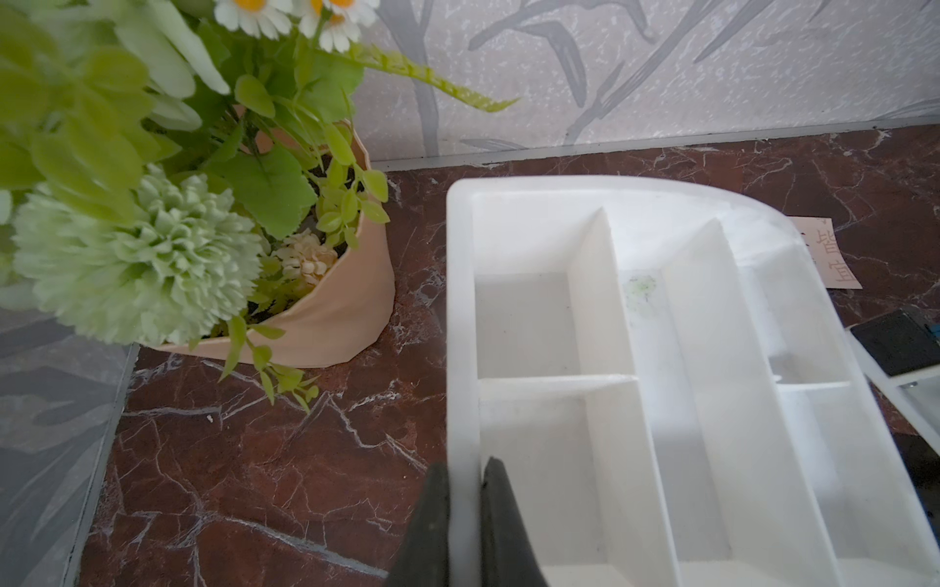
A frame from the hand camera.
Does the end effector need a leftward or rightward shift to align with the flower pot seen at [338, 319]? Answer in a sentence.
Answer: In this image, the flower pot seen at [338, 319] sits on the gripper's left.
For alignment with the potted plant seen at [194, 194], what lateral step should the arm take? Answer in a sentence.
Answer: Seen from the wrist camera, the potted plant seen at [194, 194] is offset from the fingertips by 9.2 centimeters to the left.
How much more forward travel do the fingers need to be level with the flower pot seen at [338, 319]? Answer in a sentence.
Answer: Only counting the approach direction, the flower pot seen at [338, 319] is forward of the fingertip plane by 14.8 centimeters.
What's the forward offset of the potted plant seen at [194, 194] from the fingertips along the tool axis? Answer in a sentence.
Answer: The gripper's remaining advance to be level with the potted plant seen at [194, 194] is 5.1 centimeters.
My camera shows the potted plant seen at [194, 194]; should I move up or down in this frame to point straight at it? Answer in a sentence.
Answer: In the gripper's camera frame, the direction toward the potted plant seen at [194, 194] is up.
